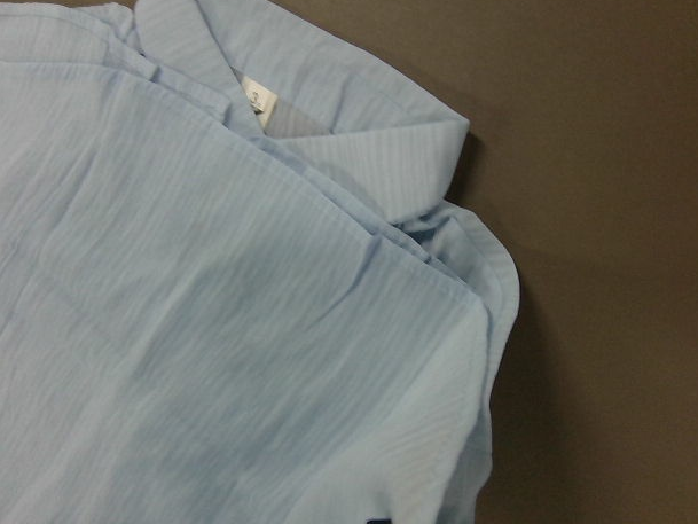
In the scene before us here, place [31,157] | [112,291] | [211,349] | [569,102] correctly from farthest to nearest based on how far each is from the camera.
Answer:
1. [31,157]
2. [112,291]
3. [211,349]
4. [569,102]

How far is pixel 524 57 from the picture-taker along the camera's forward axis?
0.801ft

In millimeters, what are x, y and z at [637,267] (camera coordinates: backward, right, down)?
(-230, 125, 2)

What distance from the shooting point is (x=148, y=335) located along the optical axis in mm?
316

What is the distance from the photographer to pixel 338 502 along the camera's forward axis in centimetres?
22.9

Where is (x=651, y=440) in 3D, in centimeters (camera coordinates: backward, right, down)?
(-22.7, 13.0, 7.7)

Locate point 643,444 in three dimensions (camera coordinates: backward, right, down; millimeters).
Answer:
(-228, 127, 79)

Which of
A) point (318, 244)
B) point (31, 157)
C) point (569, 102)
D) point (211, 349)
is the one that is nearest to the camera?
point (569, 102)

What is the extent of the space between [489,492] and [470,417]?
0.229ft

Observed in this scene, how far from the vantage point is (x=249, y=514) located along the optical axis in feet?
0.95

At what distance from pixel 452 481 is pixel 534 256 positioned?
0.11 metres

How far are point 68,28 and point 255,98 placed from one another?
14.8 cm

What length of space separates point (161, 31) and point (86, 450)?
0.26 m

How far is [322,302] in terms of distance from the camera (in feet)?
0.91

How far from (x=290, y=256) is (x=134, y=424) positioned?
0.479 feet

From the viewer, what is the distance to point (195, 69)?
29.9 centimetres

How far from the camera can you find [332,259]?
27.5 centimetres

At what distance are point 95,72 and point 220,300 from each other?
16.5 cm

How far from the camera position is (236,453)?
29.5 centimetres

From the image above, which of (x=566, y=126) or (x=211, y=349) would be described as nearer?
(x=566, y=126)

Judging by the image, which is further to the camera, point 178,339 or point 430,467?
point 178,339

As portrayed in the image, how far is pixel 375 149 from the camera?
26.5 centimetres

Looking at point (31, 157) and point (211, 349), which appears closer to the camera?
point (211, 349)
